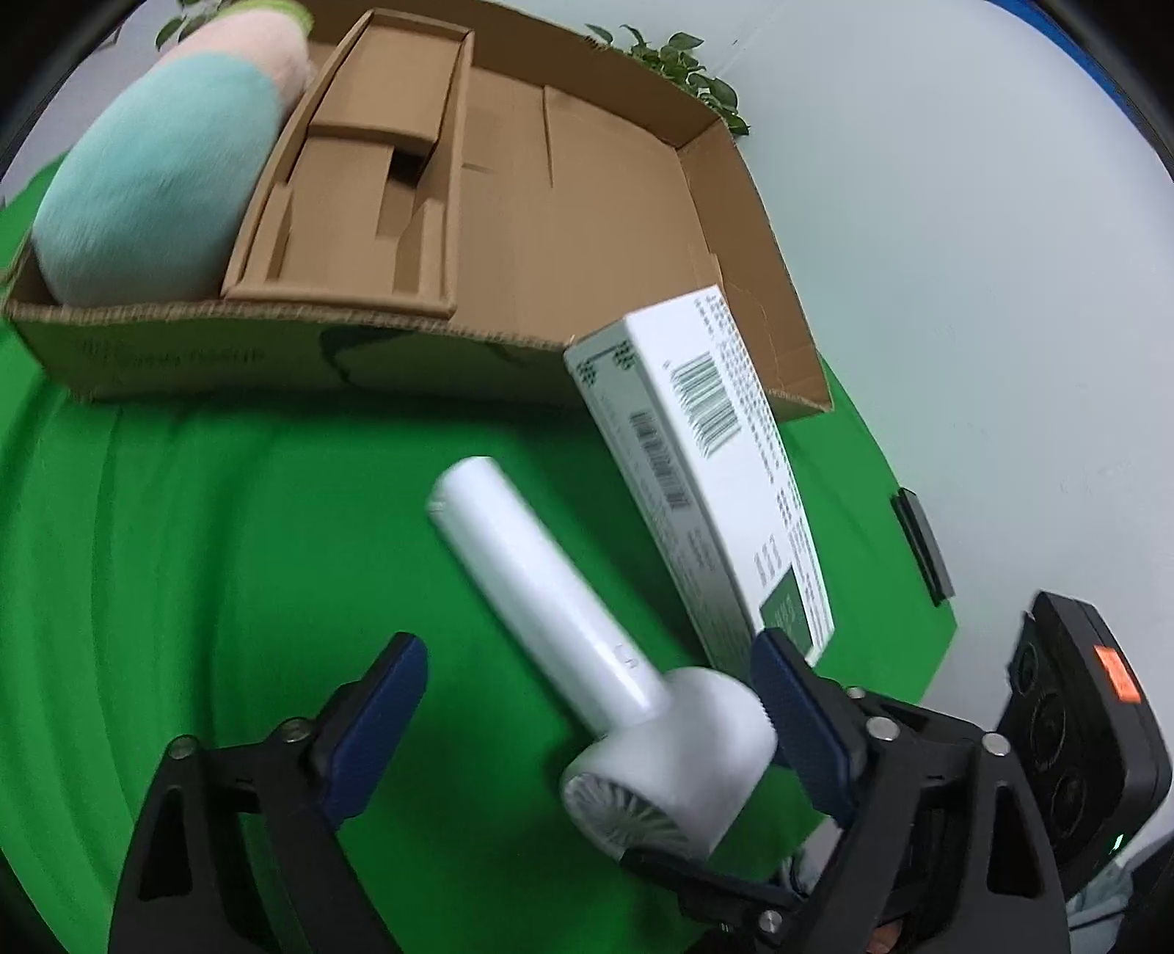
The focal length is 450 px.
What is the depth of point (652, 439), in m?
0.158
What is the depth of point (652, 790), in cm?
11.6
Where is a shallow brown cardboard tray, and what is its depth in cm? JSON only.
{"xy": [742, 243], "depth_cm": 34.7}
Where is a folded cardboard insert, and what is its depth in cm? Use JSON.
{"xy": [367, 177], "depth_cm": 15.6}
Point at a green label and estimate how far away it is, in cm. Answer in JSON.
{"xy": [789, 609], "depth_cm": 18.6}
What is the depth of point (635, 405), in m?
0.154
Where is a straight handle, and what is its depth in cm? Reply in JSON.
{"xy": [588, 646], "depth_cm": 15.0}
